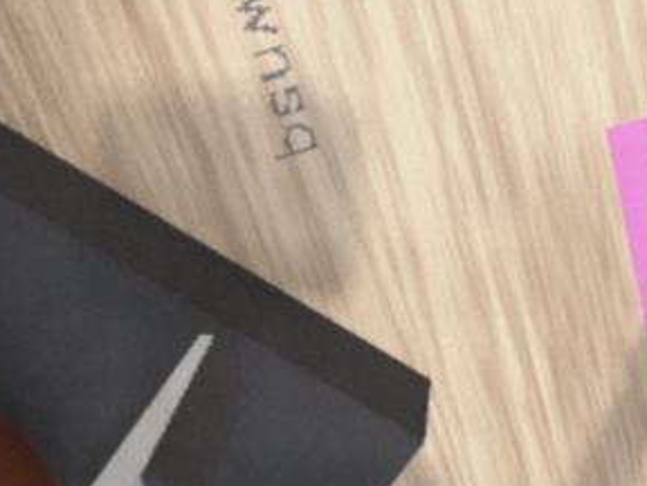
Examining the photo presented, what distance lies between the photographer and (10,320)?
0.422ft

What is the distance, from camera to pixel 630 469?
0.463 ft

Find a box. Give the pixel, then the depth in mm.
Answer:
(93, 340), 127 mm

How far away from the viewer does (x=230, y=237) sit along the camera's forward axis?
0.463 ft

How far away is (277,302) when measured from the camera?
13.7 cm

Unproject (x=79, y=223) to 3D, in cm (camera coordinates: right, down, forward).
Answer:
(-4.2, -0.3, 12.5)

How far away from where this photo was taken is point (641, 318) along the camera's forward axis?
0.130 meters

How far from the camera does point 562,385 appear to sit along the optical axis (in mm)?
138

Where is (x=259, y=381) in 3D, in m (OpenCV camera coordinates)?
(-0.011, 0.025, 0.123)

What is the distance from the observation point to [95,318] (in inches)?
4.93

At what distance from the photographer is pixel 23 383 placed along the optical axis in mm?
133
